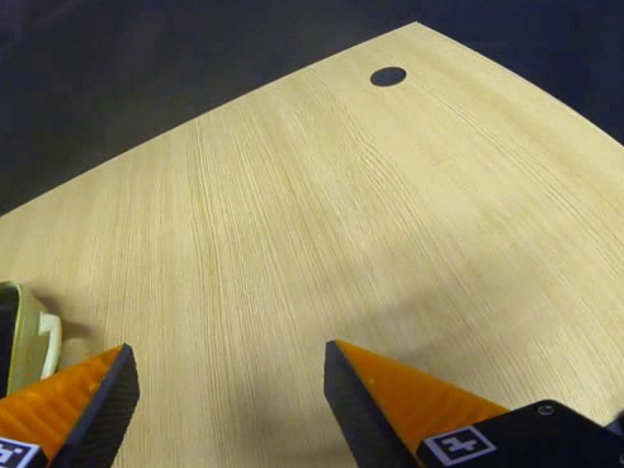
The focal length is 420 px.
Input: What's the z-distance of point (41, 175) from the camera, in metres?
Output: about 0.568 meters
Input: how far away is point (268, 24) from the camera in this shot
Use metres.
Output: about 0.494 meters
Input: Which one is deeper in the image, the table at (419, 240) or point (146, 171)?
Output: point (146, 171)
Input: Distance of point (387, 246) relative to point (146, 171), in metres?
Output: about 0.378 meters
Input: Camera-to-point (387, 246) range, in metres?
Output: about 0.352 meters
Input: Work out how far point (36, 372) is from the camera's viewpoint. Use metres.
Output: about 0.326 meters
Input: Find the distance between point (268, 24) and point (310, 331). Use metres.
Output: about 0.453 meters
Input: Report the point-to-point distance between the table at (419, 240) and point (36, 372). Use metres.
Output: about 0.398 meters
